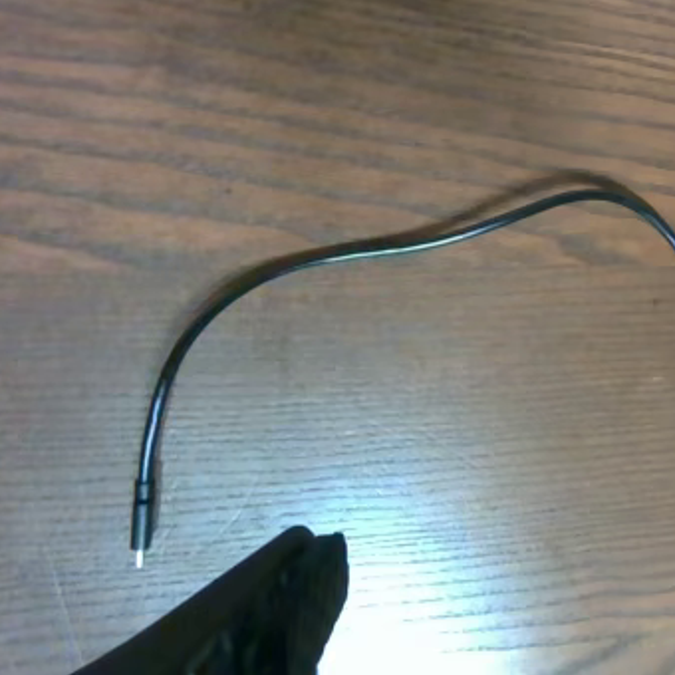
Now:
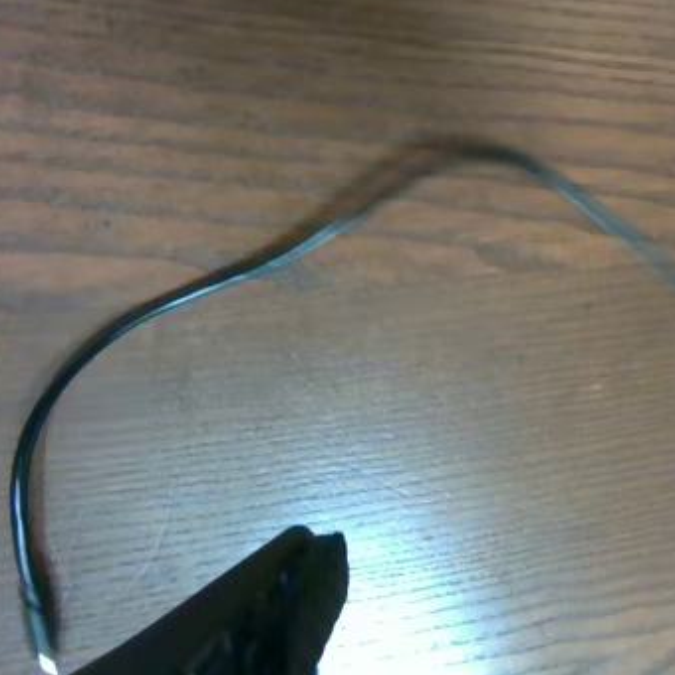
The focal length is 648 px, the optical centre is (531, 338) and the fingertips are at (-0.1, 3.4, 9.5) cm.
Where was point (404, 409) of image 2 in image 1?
[480, 386]
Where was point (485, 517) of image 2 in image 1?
[545, 493]
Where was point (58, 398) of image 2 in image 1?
[187, 350]
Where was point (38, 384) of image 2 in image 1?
[159, 336]
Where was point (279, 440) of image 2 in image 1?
[365, 405]
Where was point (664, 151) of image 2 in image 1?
out of view
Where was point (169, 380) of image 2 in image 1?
[271, 341]
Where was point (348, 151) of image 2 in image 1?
[448, 138]
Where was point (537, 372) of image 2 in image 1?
[603, 360]
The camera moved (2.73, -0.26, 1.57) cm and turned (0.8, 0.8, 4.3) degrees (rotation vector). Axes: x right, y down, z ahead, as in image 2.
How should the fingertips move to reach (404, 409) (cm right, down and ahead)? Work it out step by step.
Same point in image 1: (480, 386)
Lens distortion: small
Corrected for the turn = (480, 386) rotated by (-0.8, -0.8, -4.3) degrees = (475, 399)
Parallax in x = 475 - 404 = 71 px
Pixels from centre = 475 - 531 = -56 px
Depth = (focal length * move right - pixels from centre * move ahead) / parallax = (648 * 2.73 - (-56) * 1.57) / 71 = (1769.04 - (-87.92)) / 71 = 1856.96 / 71 = 26.2 cm
Right of the camera = (x - centre x) * depth / focal length = (404 - 531) * 26.2 / 648 = -5.1 cm
Down from the camera = (y - centre y) * depth / focal length = (409 - 338) * 26.2 / 648 = 2.9 cm
Offset = (right, down, depth) - fingertips = (-5.1, 2.9, 26.2) - (-0.1, 3.4, 9.5) = (-5.0, -0.5, 16.7) cm
Between the fingers? no
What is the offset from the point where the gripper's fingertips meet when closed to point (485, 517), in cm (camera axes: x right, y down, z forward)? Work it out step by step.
Same point in image 1: (545, 493)
Lens distortion: small
Corrected for the turn = (545, 493) rotated by (-0.8, -0.8, -4.3) degrees = (548, 501)
Parallax in x = 548 - 485 = 63 px
Pixels from centre = 548 - 531 = 17 px
Depth = (focal length * move right - pixels from centre * move ahead) / parallax = (648 * 2.73 - 17 * 1.57) / 63 = (1769.04 - 26.69) / 63 = 1742.35 / 63 = 27.7 cm
Right of the camera = (x - centre x) * depth / focal length = (485 - 531) * 27.7 / 648 = -2.0 cm
Down from the camera = (y - centre y) * depth / focal length = (517 - 338) * 27.7 / 648 = 7.7 cm
Offset = (right, down, depth) - fingertips = (-2.0, 7.7, 27.7) - (-0.1, 3.4, 9.5) = (-1.9, 4.3, 18.2) cm
Between the fingers? no
